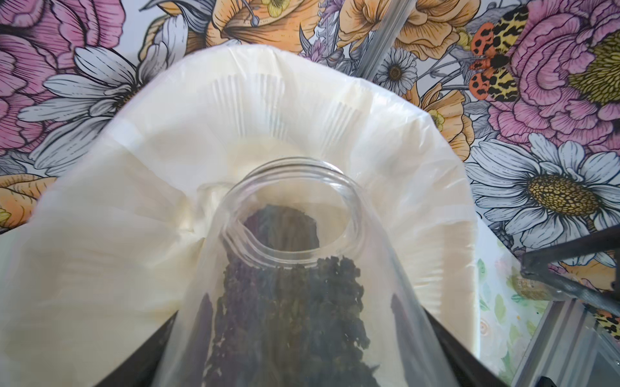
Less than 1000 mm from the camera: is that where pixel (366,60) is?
Yes
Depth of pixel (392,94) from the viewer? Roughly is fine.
The camera is 189 mm from pixel (392,94).
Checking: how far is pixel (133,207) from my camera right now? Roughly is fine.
Looks like 146 mm.
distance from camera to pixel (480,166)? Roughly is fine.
Approximately 547 mm.
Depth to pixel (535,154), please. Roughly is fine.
Pixel (535,154) sits about 456 mm away.
